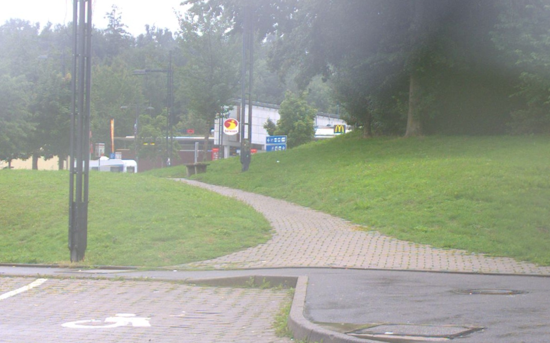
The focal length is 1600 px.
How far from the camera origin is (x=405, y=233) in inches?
1007

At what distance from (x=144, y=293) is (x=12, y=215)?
9484mm

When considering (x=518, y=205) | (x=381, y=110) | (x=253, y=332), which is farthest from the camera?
(x=381, y=110)

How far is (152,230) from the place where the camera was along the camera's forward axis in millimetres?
25546

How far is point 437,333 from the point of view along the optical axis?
13.2 m

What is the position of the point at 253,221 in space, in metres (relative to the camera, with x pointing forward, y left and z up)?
(26.62, 0.35, -0.83)

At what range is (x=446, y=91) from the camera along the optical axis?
164ft

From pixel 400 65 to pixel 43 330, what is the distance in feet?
116

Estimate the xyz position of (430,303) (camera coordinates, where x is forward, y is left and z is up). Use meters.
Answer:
(16.01, -1.55, -1.31)

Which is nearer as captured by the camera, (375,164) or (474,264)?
(474,264)

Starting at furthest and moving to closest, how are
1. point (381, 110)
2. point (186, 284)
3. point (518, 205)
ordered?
point (381, 110), point (518, 205), point (186, 284)

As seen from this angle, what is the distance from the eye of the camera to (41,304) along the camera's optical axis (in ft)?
58.2

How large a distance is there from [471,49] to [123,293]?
28.3 metres

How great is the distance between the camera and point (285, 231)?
85.2ft

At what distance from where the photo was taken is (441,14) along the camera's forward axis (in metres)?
46.4

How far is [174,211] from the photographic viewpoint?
26980 mm

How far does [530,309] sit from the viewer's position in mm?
15085

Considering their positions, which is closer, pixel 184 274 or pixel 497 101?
pixel 184 274

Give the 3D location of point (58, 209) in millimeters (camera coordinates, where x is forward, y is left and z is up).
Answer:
(27609, 3770, -657)

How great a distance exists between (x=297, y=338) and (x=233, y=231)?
36.4 ft

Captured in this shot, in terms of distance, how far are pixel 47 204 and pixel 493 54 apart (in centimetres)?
2442

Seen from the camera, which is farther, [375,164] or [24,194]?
[375,164]

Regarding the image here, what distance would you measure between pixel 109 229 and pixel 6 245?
5.55 ft
